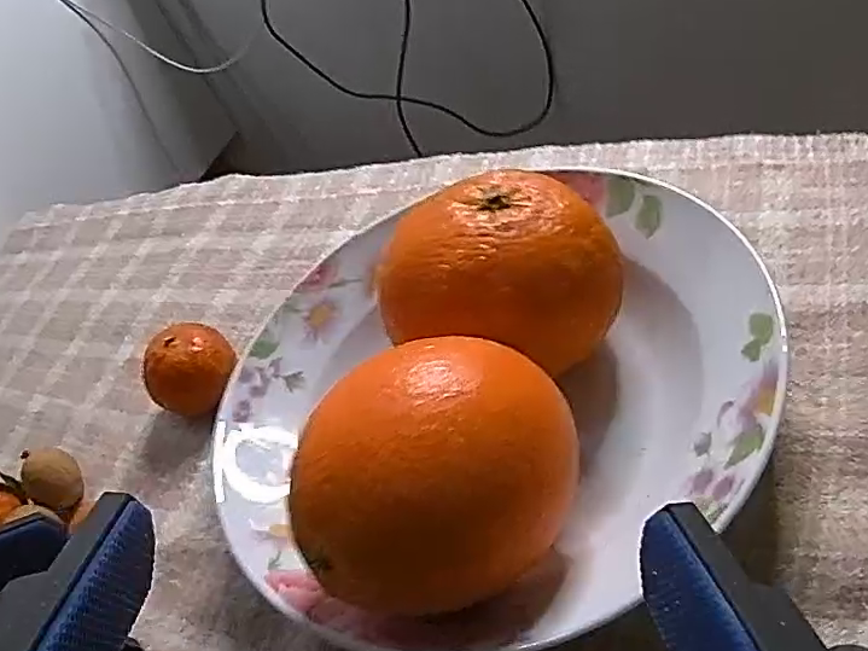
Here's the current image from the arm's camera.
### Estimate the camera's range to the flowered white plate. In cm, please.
20.0 cm

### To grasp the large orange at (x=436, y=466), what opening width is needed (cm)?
6.5 cm

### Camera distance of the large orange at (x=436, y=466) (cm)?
15.1 cm

